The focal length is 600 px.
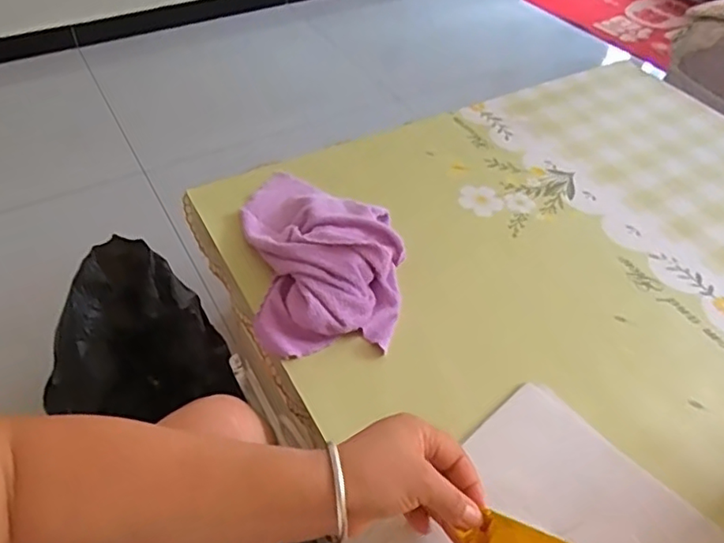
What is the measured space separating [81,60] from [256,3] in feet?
2.15

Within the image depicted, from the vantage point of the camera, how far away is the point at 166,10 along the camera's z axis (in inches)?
77.36

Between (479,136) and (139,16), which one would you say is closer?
(479,136)

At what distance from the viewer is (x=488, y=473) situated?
50.6 centimetres

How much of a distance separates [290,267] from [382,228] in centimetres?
11.2

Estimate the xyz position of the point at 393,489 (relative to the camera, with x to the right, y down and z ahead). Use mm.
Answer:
(19, 136, 374)

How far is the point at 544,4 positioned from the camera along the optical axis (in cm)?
250.2

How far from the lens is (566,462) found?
50.6 centimetres

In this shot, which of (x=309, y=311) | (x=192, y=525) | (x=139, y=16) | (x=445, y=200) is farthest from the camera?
(x=139, y=16)

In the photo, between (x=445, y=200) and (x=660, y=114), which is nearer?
(x=445, y=200)

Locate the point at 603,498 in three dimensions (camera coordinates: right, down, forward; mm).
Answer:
(190, 179, 486)

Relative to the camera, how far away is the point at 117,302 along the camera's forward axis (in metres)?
1.01

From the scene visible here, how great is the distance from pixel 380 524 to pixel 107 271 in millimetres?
775

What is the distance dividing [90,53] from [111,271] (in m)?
1.22

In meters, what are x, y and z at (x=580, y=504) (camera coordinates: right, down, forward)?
(0.172, 0.185, 0.486)

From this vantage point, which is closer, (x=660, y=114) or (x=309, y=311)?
(x=309, y=311)

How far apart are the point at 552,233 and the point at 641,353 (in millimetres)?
176

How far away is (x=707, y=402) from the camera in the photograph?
57.9cm

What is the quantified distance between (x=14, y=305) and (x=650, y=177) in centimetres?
132.8

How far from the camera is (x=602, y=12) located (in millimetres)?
2379

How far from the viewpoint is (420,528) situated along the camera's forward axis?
17.18 inches

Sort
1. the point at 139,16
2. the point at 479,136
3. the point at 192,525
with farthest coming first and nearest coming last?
the point at 139,16, the point at 479,136, the point at 192,525

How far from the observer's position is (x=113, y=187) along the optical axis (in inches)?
55.63
